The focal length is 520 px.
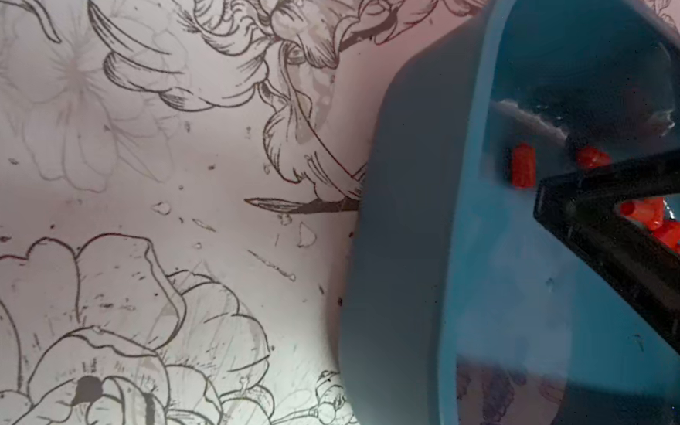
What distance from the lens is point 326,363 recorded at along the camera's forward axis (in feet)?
0.583

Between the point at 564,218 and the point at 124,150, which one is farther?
the point at 564,218

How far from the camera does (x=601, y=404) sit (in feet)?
0.815

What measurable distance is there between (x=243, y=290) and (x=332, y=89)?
0.074 m

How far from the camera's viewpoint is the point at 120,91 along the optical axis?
14.8cm

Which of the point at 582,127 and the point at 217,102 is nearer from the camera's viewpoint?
the point at 217,102

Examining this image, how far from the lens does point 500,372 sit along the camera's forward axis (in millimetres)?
216

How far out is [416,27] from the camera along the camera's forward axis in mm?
209

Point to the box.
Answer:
(396, 239)

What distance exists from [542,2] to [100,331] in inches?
6.33

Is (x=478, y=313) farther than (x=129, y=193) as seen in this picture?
Yes

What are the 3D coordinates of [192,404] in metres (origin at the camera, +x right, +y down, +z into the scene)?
(-0.043, 0.052, 0.154)

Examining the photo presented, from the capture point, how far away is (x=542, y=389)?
0.230 m

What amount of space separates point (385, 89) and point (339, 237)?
5.7 centimetres

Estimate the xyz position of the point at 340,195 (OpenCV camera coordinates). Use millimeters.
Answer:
(0, -6, 185)

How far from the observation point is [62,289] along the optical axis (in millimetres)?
138

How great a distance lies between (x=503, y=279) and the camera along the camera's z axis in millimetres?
221

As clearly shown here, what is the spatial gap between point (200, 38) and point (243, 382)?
10.1 cm
